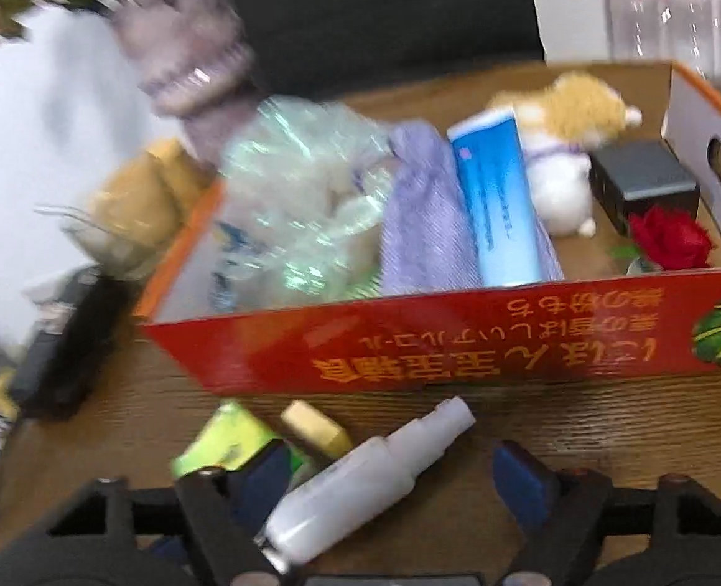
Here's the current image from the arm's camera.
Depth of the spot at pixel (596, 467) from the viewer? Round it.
0.16 m
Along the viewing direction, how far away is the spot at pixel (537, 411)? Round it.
0.19 m
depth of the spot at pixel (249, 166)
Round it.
0.25 m
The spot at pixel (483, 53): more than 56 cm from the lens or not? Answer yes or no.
No
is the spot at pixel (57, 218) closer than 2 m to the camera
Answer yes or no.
Yes
